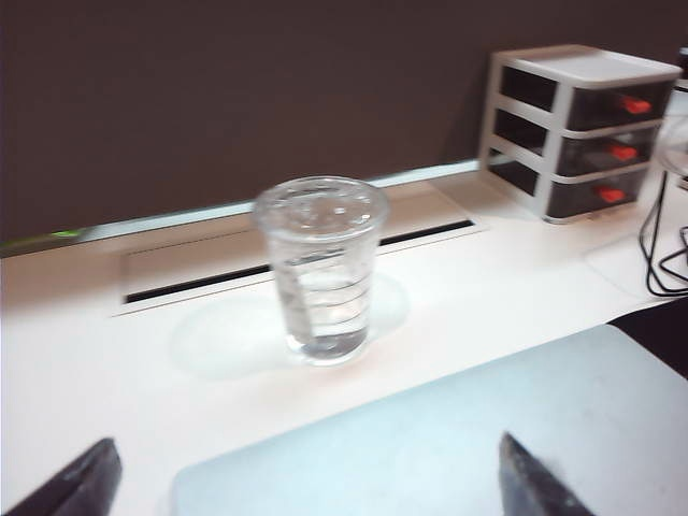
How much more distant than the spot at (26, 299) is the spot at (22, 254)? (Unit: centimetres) 7 centimetres
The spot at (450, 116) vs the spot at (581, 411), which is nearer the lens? the spot at (581, 411)
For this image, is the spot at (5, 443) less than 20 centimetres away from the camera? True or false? false
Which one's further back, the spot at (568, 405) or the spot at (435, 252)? the spot at (435, 252)
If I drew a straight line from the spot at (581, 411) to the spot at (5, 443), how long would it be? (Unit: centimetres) 37 centimetres
